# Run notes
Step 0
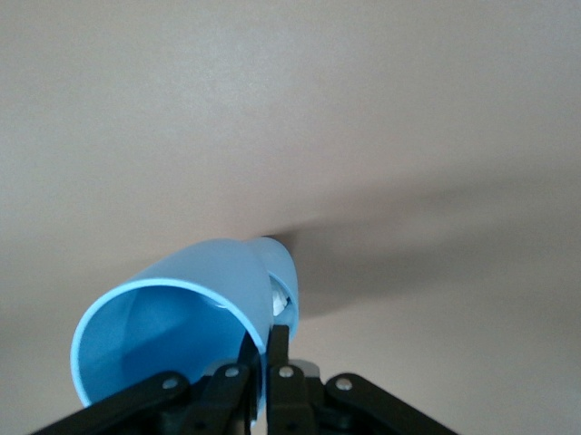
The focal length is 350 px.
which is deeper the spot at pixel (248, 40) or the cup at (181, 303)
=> As for the spot at pixel (248, 40) and the cup at (181, 303), the farther away is the spot at pixel (248, 40).
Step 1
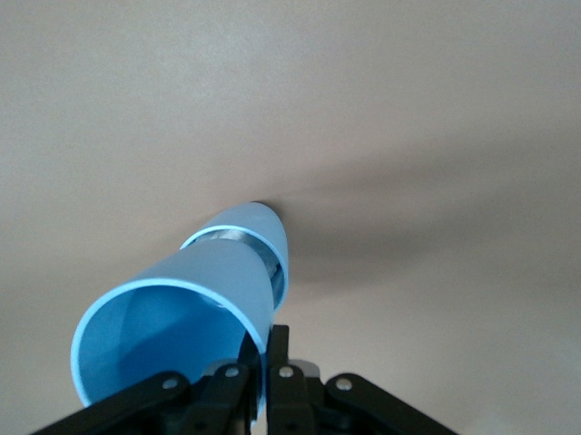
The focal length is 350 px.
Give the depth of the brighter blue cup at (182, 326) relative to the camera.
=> The depth of the brighter blue cup at (182, 326) is 21.4 cm.
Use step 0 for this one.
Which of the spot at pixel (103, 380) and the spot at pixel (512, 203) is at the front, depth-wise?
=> The spot at pixel (103, 380) and the spot at pixel (512, 203) differ in depth, and the closer of them is the spot at pixel (103, 380).
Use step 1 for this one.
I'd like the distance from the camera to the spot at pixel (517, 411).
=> The distance between the camera and the spot at pixel (517, 411) comes out to 38.9 cm.
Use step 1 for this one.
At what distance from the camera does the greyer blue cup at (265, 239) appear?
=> In camera coordinates, the greyer blue cup at (265, 239) has a depth of 23.7 cm.
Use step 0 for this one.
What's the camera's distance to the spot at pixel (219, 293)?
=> Looking through the camera, the spot at pixel (219, 293) is about 13.5 cm away.
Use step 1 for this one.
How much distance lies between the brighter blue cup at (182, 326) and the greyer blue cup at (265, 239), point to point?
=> Measured in 3D, the distance from the brighter blue cup at (182, 326) to the greyer blue cup at (265, 239) is 7.5 cm.
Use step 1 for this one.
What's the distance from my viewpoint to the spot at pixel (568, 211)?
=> Looking through the camera, the spot at pixel (568, 211) is about 31.7 cm away.
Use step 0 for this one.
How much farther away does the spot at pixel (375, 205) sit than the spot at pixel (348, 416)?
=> Measured from the camera, the spot at pixel (375, 205) sits behind the spot at pixel (348, 416) by 22.5 cm.
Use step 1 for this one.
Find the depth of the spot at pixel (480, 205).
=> Along the camera's viewing axis, the spot at pixel (480, 205) is 32.0 cm out.
